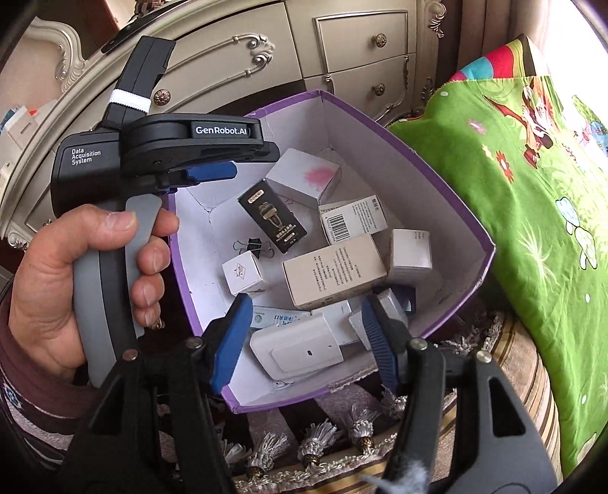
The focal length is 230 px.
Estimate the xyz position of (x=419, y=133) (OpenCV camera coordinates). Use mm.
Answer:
(115, -105, 205)

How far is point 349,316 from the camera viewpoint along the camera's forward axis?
21.7 centimetres

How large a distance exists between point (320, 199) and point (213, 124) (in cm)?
20.9

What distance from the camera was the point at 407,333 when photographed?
0.269 feet

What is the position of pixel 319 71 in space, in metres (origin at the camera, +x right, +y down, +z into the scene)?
(0.019, -0.277, 0.322)

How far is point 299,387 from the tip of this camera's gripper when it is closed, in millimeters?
107

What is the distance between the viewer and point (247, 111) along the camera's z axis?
36.0cm

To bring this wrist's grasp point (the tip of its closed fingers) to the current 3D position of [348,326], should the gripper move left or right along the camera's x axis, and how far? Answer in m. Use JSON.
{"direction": "right", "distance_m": 0.039}

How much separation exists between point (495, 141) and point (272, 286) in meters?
0.31

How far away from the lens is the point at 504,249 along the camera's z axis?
14.1cm

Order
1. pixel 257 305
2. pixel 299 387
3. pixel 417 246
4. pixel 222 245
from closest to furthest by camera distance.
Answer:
pixel 299 387, pixel 417 246, pixel 257 305, pixel 222 245

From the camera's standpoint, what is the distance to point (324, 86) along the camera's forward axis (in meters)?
0.35

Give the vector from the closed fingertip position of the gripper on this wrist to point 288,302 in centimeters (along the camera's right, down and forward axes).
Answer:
(-2.4, 4.3, 14.2)

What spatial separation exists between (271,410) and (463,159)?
30.2 cm

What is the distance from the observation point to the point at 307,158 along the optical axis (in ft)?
1.07

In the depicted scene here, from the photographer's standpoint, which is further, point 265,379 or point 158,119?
point 265,379

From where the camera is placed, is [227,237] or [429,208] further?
[227,237]

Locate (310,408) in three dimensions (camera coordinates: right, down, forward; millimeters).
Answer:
(3, 153, 166)

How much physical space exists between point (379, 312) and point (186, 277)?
175 millimetres

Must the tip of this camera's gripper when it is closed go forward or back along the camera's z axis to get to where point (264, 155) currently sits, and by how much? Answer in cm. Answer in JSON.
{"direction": "forward", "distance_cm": 5.0}

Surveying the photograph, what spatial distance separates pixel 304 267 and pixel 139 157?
182 mm

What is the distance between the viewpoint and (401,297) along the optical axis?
0.22m

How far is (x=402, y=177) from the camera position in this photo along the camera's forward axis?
234mm

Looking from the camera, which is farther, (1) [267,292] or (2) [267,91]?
(2) [267,91]

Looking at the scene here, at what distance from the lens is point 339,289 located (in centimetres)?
21.8

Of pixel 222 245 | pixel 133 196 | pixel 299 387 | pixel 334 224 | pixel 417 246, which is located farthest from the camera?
pixel 222 245

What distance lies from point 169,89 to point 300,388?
0.42m
